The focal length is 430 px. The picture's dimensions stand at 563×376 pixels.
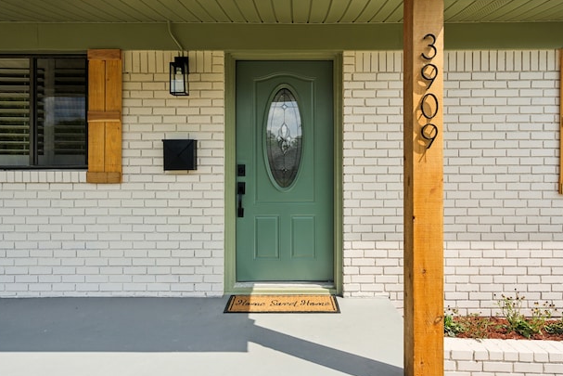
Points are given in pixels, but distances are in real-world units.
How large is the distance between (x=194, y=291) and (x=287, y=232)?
3.17 feet

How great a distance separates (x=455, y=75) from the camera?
148 inches

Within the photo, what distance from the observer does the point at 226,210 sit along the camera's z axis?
379cm

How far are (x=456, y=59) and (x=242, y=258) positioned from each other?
8.47ft

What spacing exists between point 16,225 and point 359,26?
11.3 ft

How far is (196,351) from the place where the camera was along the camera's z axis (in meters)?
2.72

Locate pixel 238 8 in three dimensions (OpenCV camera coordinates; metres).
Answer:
(-0.33, -1.39, 3.36)

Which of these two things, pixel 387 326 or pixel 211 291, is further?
pixel 211 291

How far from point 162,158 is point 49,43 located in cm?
137

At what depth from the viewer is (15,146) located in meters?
3.82

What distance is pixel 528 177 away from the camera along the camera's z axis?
3740mm

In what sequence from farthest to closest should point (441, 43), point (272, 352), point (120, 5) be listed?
point (120, 5) → point (272, 352) → point (441, 43)

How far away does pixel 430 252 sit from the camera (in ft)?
7.22

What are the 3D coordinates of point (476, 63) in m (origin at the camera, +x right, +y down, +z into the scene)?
(1.70, -1.08, 3.74)

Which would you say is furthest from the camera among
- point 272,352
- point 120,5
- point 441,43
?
point 120,5

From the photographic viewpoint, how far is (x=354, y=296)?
12.2ft

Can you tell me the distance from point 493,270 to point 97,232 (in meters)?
3.50

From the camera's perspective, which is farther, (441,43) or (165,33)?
(165,33)

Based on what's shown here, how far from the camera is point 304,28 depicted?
3691 mm

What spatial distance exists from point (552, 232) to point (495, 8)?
77.1 inches

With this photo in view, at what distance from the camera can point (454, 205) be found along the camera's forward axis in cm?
376

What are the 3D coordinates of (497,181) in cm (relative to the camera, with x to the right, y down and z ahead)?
(189, -6, 374)

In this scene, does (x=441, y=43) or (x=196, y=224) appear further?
(x=196, y=224)
